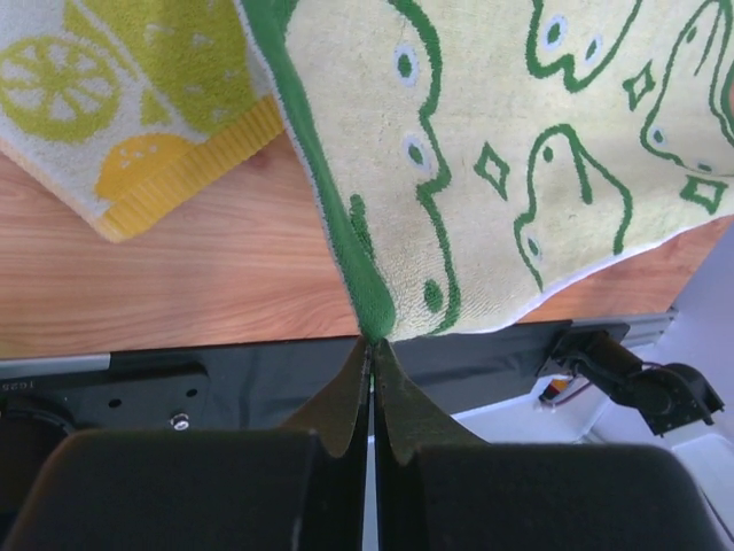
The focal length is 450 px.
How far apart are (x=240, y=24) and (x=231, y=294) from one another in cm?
13.5

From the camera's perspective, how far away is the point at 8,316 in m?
0.19

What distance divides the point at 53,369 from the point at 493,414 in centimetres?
47.7

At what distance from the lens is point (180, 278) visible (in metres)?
0.23

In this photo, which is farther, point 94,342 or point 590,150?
point 590,150

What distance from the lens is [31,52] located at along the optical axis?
0.483 ft

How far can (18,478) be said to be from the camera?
0.18 m

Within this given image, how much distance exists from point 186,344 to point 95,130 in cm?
12.7

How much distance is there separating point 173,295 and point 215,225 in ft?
0.14

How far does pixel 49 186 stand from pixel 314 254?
5.26 inches

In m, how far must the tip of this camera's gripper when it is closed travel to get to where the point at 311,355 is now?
0.17

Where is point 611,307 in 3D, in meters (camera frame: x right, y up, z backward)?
(0.314, -0.037, -0.590)

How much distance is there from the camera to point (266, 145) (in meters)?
0.21

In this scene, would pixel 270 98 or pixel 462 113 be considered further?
pixel 462 113

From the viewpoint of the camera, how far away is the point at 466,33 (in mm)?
235

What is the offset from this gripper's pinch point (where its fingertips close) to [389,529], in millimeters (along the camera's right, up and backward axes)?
(3, -16, 85)

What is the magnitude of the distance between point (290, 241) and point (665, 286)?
2.106ft

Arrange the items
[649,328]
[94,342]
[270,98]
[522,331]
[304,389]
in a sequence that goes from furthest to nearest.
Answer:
[649,328] > [522,331] > [304,389] > [94,342] > [270,98]

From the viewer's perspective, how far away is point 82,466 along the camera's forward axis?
3.1 centimetres

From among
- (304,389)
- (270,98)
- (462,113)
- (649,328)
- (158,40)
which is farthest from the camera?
(649,328)

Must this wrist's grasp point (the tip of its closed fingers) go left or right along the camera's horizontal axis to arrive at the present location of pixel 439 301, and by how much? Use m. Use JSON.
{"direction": "right", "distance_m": 0.030}

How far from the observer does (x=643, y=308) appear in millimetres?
667

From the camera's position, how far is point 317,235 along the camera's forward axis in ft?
0.85

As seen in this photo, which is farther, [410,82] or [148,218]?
[410,82]

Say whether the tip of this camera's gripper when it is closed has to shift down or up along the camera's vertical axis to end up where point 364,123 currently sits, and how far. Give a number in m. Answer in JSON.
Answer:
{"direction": "up", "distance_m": 0.096}

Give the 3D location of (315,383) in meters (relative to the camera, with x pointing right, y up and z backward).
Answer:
(-0.044, -0.078, -0.333)

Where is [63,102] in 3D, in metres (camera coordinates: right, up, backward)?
(-0.112, 0.063, -0.158)
